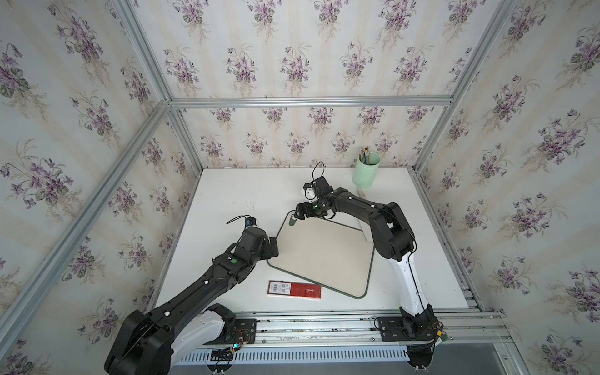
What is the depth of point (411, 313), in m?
0.65
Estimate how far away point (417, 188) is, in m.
1.17
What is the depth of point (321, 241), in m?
0.95
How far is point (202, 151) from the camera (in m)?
1.19
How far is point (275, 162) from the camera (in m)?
1.25
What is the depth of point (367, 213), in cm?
62.7
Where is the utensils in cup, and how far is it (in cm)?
(364, 152), 105.0 cm
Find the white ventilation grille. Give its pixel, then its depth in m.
(242, 354), 0.710 m
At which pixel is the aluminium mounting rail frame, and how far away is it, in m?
(282, 328), 0.761 m
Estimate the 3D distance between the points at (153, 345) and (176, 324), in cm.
4.4
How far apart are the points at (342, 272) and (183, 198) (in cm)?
81.8
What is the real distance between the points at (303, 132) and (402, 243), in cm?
72.2
